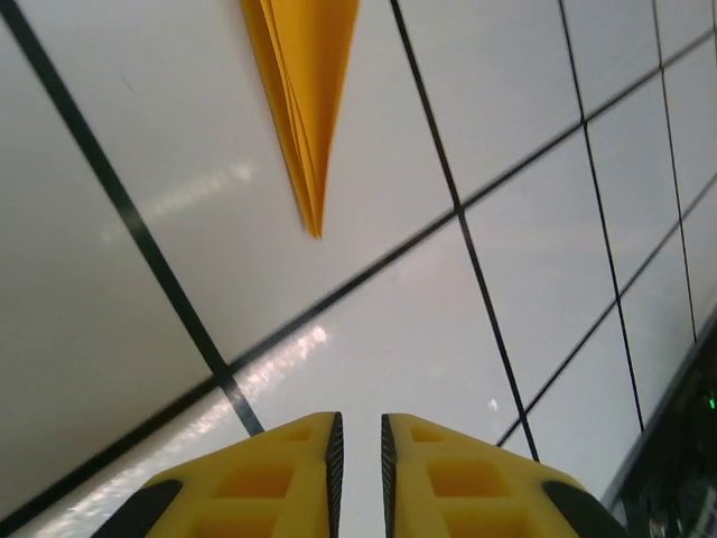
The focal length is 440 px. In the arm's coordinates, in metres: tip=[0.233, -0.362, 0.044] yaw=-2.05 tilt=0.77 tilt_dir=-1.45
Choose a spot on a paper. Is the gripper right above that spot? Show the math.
Paper: at (299, 36)
Spot straight below the gripper: (277, 387)
Gap right in the picture ~ 0.006 m
Gap up in the picture ~ 0.097 m
Picture right, in the arm's axes = (cos(yaw), sin(yaw)) = (cos(-2.05), sin(-2.05)) = (-0.461, -0.887)
Picture up, in the arm's axes = (-sin(yaw), cos(yaw)) = (0.887, -0.461)
Move = gap right * picture right + gap up * picture up = 0.006 * (-0.461, -0.887) + 0.097 * (0.887, -0.461) = (0.083, -0.050) m
Goal = tip + move = (0.233, -0.362) + (0.083, -0.050) = (0.316, -0.412) m
Length of the move = sqrt(0.083**2 + (-0.050)**2) = 0.097 m
Lined up (within 0.02 m)? 0.097 >= 0.02, so no
